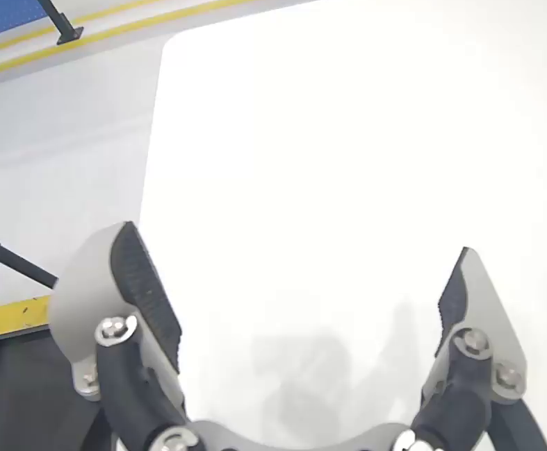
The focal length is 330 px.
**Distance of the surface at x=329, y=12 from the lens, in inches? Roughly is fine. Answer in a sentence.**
I'd say 14 in.

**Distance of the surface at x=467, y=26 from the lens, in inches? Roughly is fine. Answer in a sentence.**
I'd say 12 in.

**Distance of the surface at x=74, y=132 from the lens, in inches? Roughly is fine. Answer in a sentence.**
I'd say 46 in.

